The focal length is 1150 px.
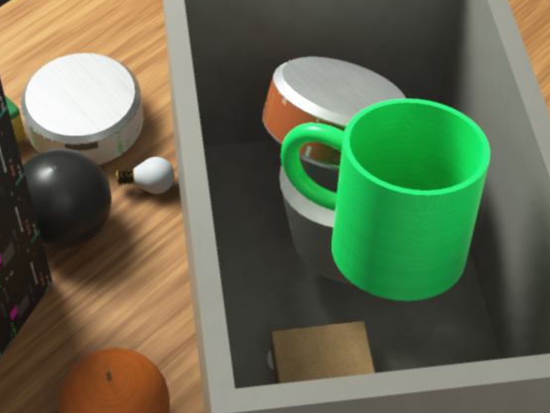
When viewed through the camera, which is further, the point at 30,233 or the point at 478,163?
the point at 30,233

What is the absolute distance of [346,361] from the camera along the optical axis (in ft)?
2.284

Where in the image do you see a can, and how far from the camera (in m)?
[83, 107], 0.800 m

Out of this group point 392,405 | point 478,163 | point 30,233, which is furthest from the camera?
point 30,233

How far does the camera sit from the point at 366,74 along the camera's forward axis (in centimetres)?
70.4

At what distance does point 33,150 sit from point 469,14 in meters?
0.322

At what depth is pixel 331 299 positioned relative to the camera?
0.750 meters

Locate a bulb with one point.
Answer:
(149, 176)

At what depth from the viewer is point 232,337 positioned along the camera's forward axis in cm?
73.2

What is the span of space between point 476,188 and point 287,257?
219 millimetres

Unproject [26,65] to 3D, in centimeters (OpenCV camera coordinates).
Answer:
(-18.9, -10.7, 86.9)

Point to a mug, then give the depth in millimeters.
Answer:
(388, 218), 574 millimeters

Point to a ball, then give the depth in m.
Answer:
(67, 197), 0.724 m

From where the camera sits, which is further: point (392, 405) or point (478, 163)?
point (478, 163)

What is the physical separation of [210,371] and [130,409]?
13.1 cm

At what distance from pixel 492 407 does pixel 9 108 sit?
16.37 inches

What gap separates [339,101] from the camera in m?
0.661

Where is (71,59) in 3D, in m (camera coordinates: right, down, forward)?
(-0.147, -0.106, 0.826)

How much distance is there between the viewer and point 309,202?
2.242 feet

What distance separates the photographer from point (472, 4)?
0.708 meters

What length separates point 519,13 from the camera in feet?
2.987
